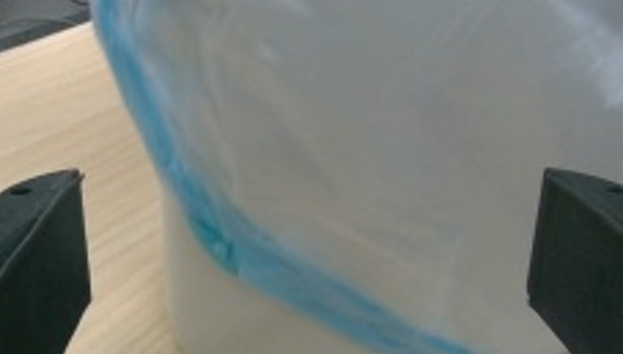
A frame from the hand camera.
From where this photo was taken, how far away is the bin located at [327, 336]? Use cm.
24.1 centimetres.
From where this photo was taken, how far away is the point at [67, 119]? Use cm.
42.2 centimetres.
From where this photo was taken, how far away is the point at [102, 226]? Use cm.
35.5 centimetres.
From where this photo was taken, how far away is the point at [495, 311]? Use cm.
21.3 centimetres.
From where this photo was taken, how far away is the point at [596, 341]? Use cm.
8.2 centimetres.
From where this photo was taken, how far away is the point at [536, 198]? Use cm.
17.2 centimetres.
